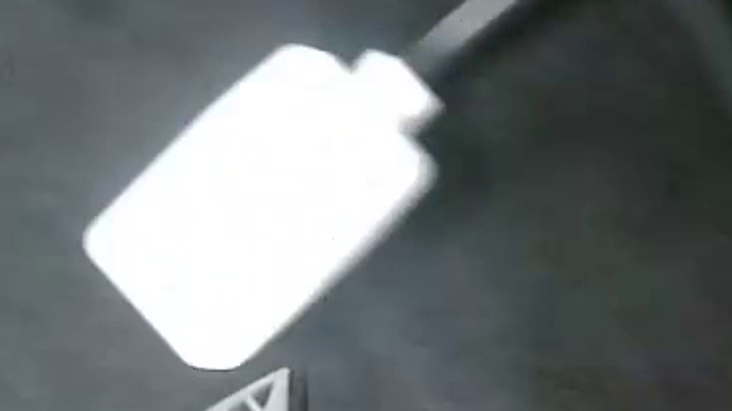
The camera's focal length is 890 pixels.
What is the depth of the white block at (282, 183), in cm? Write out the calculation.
Real span ≈ 5.8 cm
Edges: (141, 317), (406, 67)
Apparent span = √((406 − 141)² + (317 − 67)²) = 364 px
Distance from the camera = focal length × real span / apparent span = 890 × 5.8 / 364 = 14.2 cm
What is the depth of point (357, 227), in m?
0.136
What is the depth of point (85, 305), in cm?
16.5
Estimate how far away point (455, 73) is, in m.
0.149
